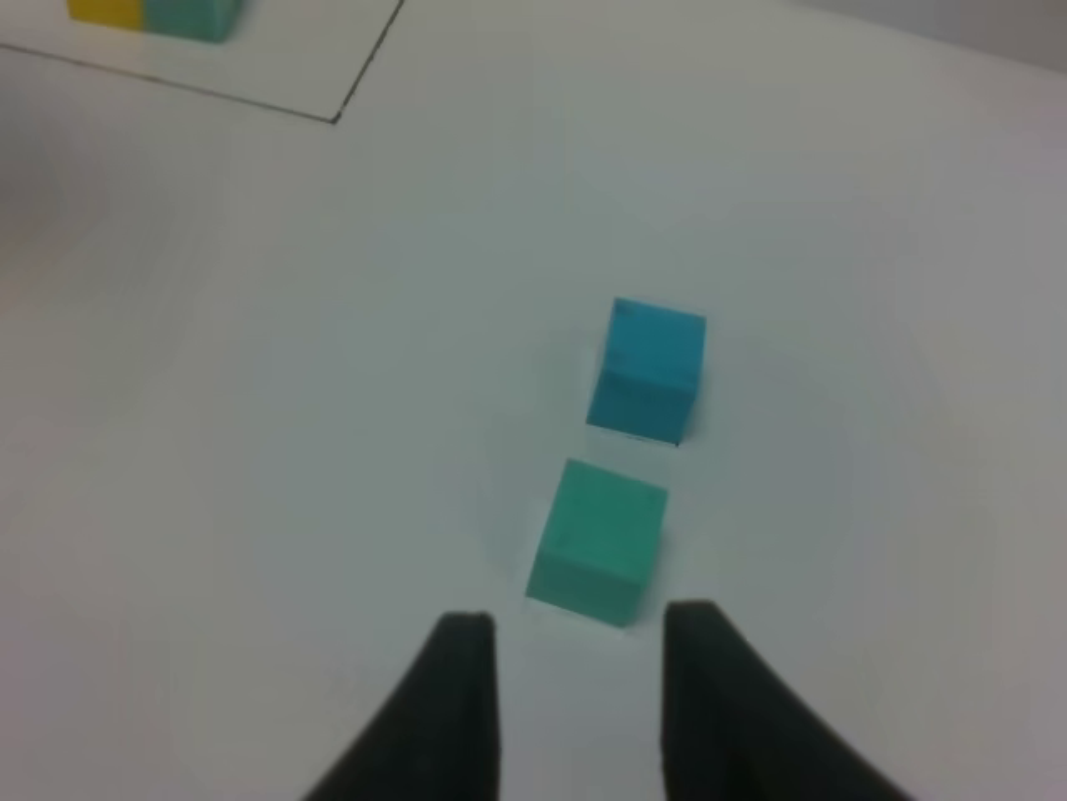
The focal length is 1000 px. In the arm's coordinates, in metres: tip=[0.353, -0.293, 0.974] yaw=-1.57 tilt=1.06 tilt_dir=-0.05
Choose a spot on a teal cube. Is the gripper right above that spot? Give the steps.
Teal cube: pixel (594, 566)
Going straight down, the gripper lands: below the picture
Offset right in the picture ≈ 0.037 m
Offset up in the picture ≈ 0.124 m
Picture right, in the arm's axes = (cos(yaw), sin(yaw)) = (cos(-1.57), sin(-1.57)) = (0.001, -1.000)
Picture up, in the arm's axes = (-sin(yaw), cos(yaw)) = (1.000, 0.001)
Move = offset right × picture right + offset up × picture up = 0.037 × (0.001, -1.000) + 0.124 × (1.000, 0.001) = (0.124, -0.037) m
Target = tip + move = (0.353, -0.293) + (0.124, -0.037) = (0.477, -0.330) m
Distance to move = √(0.124² + (-0.037)²) = 0.129 m
Lined up (within 0.02 m)? 0.129 ≥ 0.02, so no
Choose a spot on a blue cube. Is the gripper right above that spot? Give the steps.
Blue cube: pixel (654, 357)
Going straight down, the gripper lands: below the picture
Offset right in the picture ≈ 0.066 m
Offset up in the picture ≈ 0.218 m
Picture right, in the arm's axes = (cos(yaw), sin(yaw)) = (cos(-1.57), sin(-1.57)) = (0.001, -1.000)
Picture up, in the arm's axes = (-sin(yaw), cos(yaw)) = (1.000, 0.001)
Move = offset right × picture right + offset up × picture up = 0.066 × (0.001, -1.000) + 0.218 × (1.000, 0.001) = (0.218, -0.066) m
Target = tip + move = (0.353, -0.293) + (0.218, -0.066) = (0.571, -0.359) m
Distance to move = √(0.218² + (-0.066)²) = 0.228 m
Lined up (within 0.02 m)? 0.228 ≥ 0.02, so no
